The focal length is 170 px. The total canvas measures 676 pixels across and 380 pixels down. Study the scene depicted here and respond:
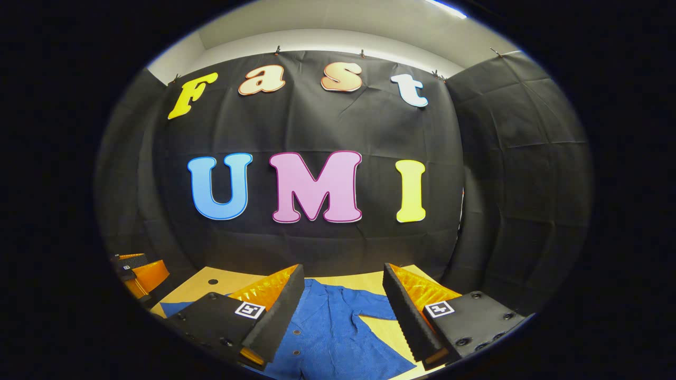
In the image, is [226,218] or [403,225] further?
[403,225]

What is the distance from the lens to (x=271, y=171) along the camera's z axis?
2.035ft

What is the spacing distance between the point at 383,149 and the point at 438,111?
0.516 meters

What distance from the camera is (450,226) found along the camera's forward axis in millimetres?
754

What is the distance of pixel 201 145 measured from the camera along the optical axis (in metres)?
0.553

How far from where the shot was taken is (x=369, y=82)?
69.3 cm

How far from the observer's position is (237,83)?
1.907 feet

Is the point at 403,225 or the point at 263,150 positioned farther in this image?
the point at 403,225

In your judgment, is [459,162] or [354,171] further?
[459,162]

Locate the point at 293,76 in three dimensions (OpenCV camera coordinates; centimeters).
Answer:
(-22.7, -66.7, 62.3)

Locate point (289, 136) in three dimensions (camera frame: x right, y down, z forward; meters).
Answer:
(-0.200, -0.262, 0.623)

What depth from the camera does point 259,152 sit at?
61.2cm

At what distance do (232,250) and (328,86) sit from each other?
3.244ft

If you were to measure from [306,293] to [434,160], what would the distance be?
885 mm

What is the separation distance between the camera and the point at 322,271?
68.6 centimetres

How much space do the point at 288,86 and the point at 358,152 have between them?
19.65 inches

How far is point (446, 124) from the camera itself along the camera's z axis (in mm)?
751
